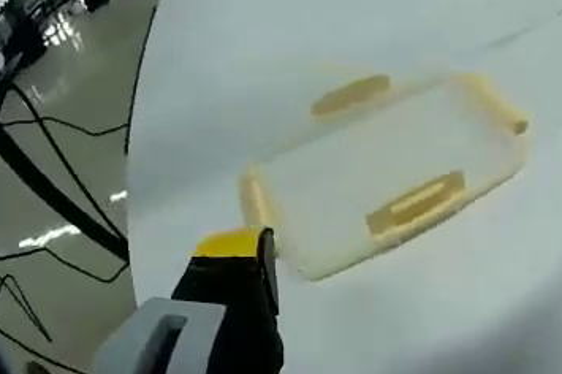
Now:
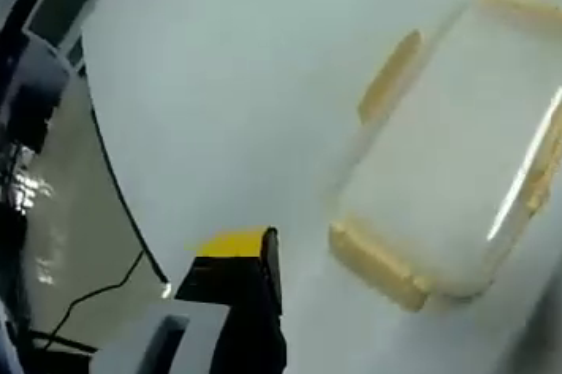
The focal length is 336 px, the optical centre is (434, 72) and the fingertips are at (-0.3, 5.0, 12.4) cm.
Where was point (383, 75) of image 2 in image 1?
[342, 93]
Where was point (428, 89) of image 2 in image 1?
[373, 123]
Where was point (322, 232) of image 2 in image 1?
[237, 173]
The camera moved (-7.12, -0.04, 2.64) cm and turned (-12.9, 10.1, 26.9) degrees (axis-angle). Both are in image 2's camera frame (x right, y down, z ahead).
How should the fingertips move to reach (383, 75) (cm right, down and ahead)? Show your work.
Match in image 1: (342, 93)
Lens distortion: small
With the camera's turn undone = (342, 93) rotated by (12.9, -10.1, -26.9) degrees = (280, 75)
Disparity in x = 280 - 383 = -103 px
Pixels from centre = 280 - 434 = -154 px
Depth = (focal length * move right - pixels from centre * move ahead) / disparity = (336 * (-7.12) - (-154) * 2.64) / (-103) = (-2392.32 - (-406.56)) / (-103) = -1985.76 / (-103) = 19.3 cm
Right of the camera = (x - centre x) * depth / focal length = (383 - 434) * 19.3 / 336 = -2.9 cm
Down from the camera = (y - centre y) * depth / focal length = (75 - 72) * 19.3 / 336 = 0.2 cm
Offset = (right, down, depth) - fingertips = (-2.9, 0.2, 19.3) - (-0.3, 5.0, 12.4) = (-2.6, -4.8, 6.9) cm
Between the fingers? no
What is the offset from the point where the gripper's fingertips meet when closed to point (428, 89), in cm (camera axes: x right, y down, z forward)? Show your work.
Match in image 1: (373, 123)
Lens distortion: small
With the camera's turn undone = (373, 123) rotated by (12.9, -10.1, -26.9) degrees = (326, 87)
Disparity in x = 326 - 428 = -102 px
Pixels from centre = 326 - 434 = -108 px
Depth = (focal length * move right - pixels from centre * move ahead) / disparity = (336 * (-7.12) - (-108) * 2.64) / (-102) = (-2392.32 - (-285.12)) / (-102) = -2107.2 / (-102) = 20.7 cm
Right of the camera = (x - centre x) * depth / focal length = (428 - 434) * 20.7 / 336 = -0.4 cm
Down from the camera = (y - centre y) * depth / focal length = (89 - 72) * 20.7 / 336 = 1.0 cm
Offset = (right, down, depth) - fingertips = (-0.4, 1.0, 20.7) - (-0.3, 5.0, 12.4) = (-0.1, -4.0, 8.3) cm
Between the fingers? no
